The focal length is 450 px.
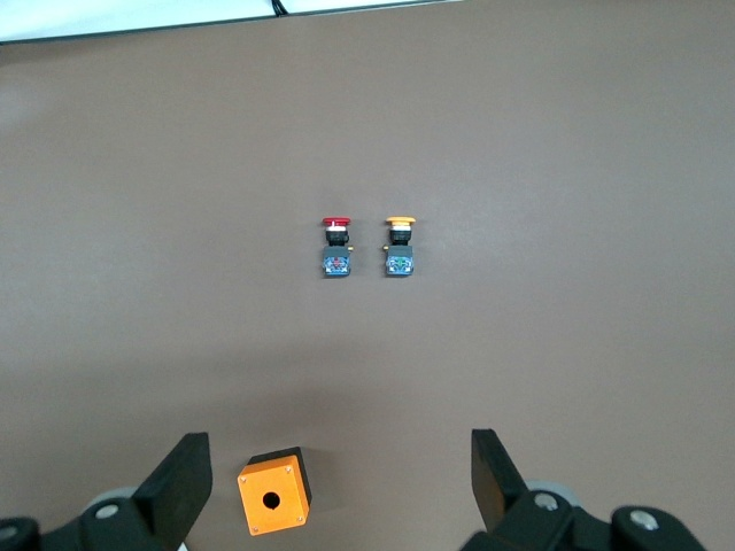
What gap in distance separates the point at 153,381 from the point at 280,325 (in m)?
0.20

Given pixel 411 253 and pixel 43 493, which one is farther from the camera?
pixel 43 493

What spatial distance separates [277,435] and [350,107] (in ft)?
1.52

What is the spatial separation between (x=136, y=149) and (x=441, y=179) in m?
0.43

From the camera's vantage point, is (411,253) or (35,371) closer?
(411,253)

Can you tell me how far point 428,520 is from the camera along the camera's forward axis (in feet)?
2.01

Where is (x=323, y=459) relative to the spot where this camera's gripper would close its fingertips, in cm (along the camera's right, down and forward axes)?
(-5.4, 19.3, 45.1)

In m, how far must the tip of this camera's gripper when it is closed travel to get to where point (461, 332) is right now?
0.47

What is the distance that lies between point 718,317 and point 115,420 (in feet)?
2.78

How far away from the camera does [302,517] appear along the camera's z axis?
0.55m

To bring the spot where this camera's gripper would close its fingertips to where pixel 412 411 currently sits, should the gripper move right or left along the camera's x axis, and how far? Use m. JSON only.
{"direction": "right", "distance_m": 0.069}

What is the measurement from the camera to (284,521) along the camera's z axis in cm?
55.3

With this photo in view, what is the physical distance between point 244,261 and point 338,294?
0.14 meters

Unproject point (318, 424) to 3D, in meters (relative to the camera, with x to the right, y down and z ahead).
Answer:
(-0.071, 0.203, 0.614)

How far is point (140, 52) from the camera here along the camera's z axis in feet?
2.02

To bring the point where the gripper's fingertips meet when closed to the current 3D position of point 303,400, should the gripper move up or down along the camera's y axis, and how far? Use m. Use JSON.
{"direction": "down", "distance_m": 0.110}

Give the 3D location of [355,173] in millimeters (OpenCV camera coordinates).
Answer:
(-20, -142, 610)

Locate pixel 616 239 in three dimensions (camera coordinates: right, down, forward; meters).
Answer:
(0.335, -0.052, 0.602)

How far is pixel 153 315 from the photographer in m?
0.62

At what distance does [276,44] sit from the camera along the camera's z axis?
610mm

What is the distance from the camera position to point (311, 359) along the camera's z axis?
61.3 centimetres

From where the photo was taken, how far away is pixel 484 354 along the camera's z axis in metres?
0.61

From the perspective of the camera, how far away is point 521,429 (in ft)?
2.00

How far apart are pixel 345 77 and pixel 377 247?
0.780 feet
